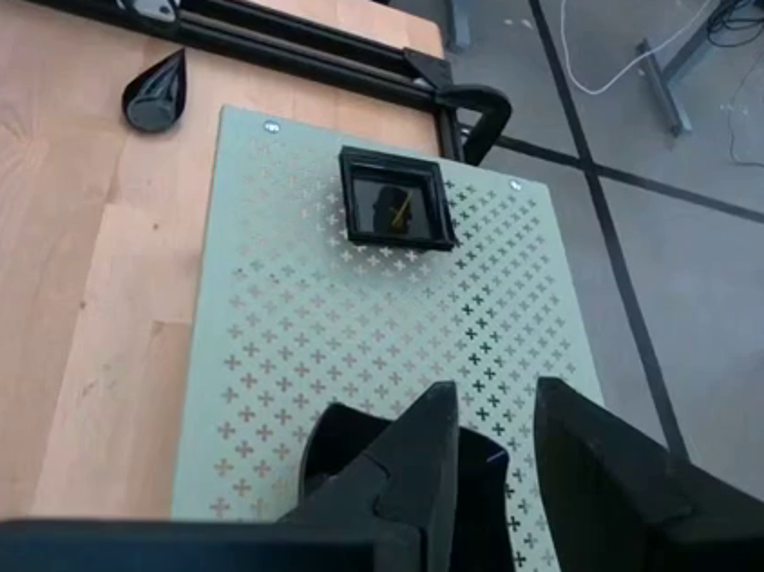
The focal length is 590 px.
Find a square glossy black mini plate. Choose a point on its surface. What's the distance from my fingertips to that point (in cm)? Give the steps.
Where the fingertips would meet: at (489, 403), depth ≈ 10.9 cm
Square glossy black mini plate: at (391, 183), depth ≈ 35.1 cm
Forward = object depth - fingertip depth = 35.1 - 10.9 = 24.2 cm
Right of the fingertips ≈ -3.5 cm
Down from the fingertips ≈ -9.0 cm
Straight-line distance = √(forward² + right² + down²) = √(24.2² + (-3.5)² + (-9.0)²) = 26.1 cm
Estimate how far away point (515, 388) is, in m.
0.33
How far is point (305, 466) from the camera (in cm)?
21.9
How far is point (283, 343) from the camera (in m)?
0.28
